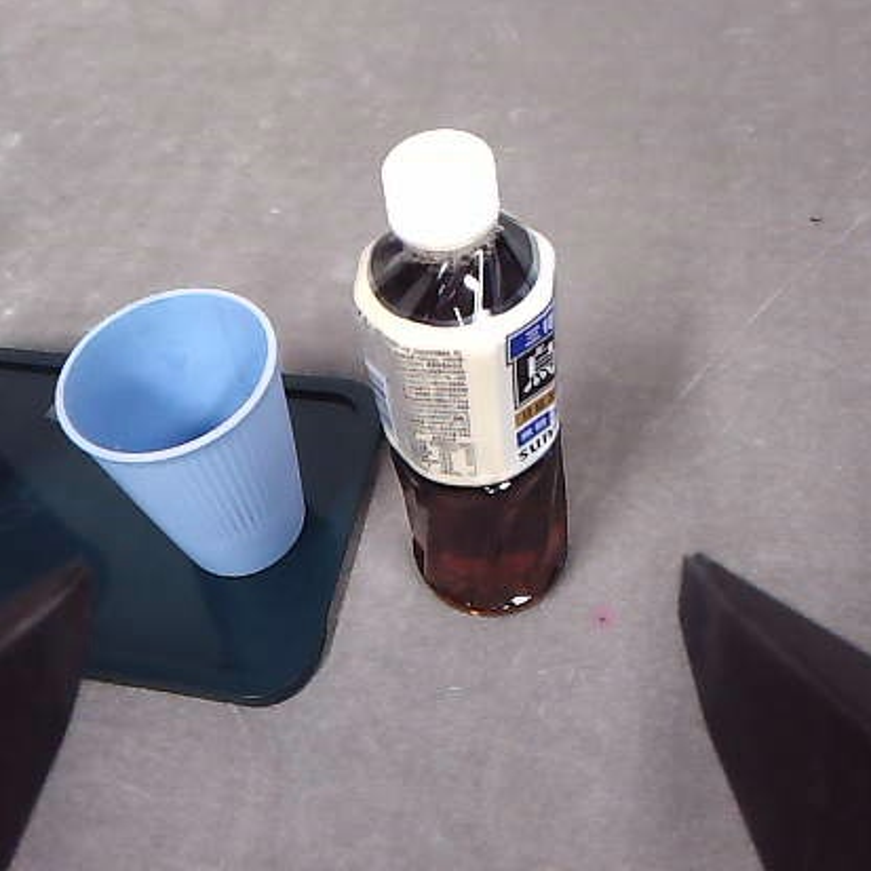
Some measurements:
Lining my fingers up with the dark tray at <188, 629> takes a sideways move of 8cm left.
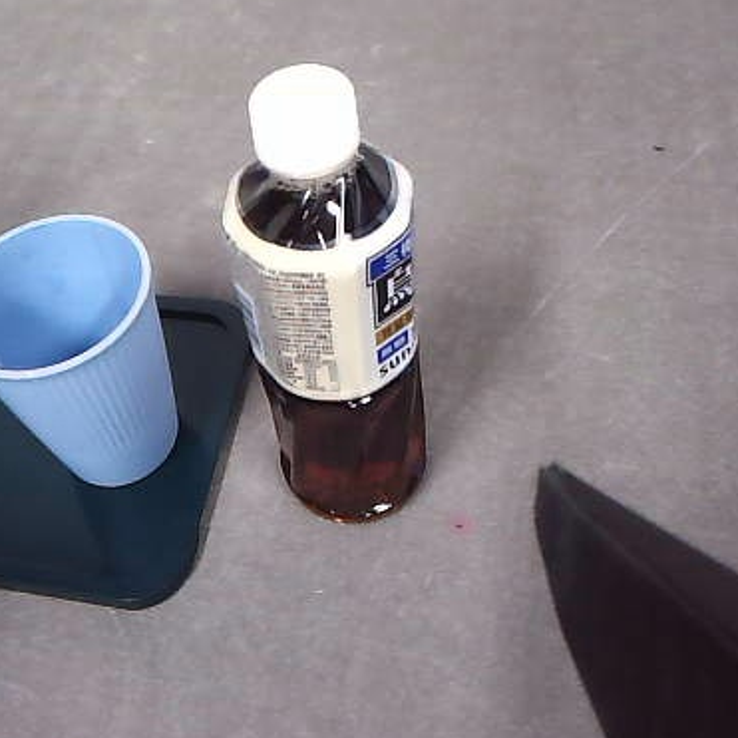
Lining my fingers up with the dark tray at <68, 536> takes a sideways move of 8cm left.
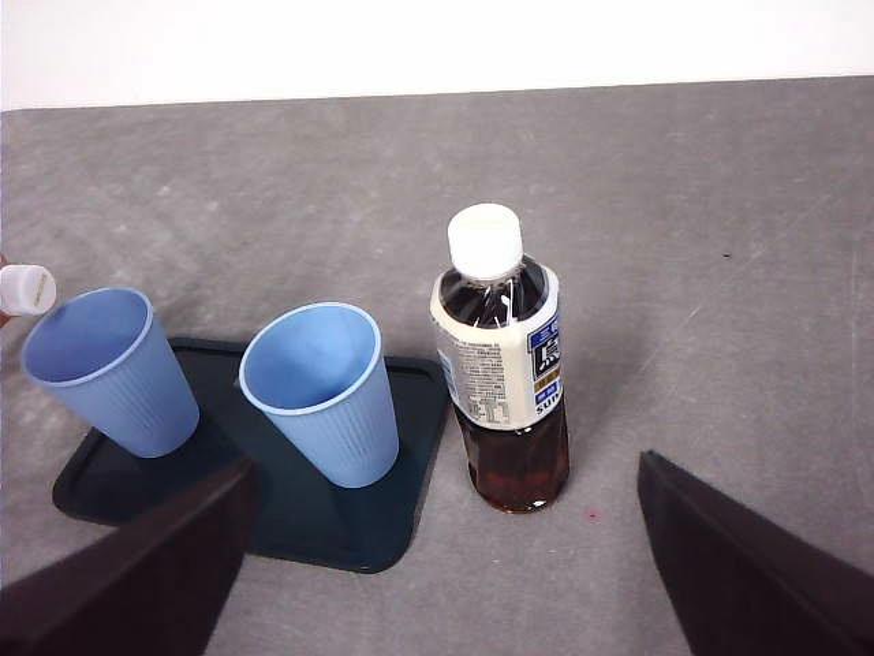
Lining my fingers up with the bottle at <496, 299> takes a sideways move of 2cm right.
